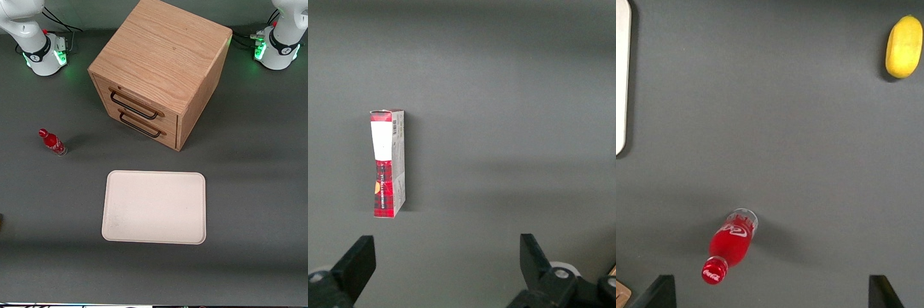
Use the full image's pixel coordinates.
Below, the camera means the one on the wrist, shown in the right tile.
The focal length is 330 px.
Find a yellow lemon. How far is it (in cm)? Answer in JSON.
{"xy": [904, 45], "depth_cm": 47.1}
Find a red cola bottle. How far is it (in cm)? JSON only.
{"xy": [730, 247], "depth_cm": 43.5}
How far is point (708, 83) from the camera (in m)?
0.535
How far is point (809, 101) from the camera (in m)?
0.535
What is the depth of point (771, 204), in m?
0.566
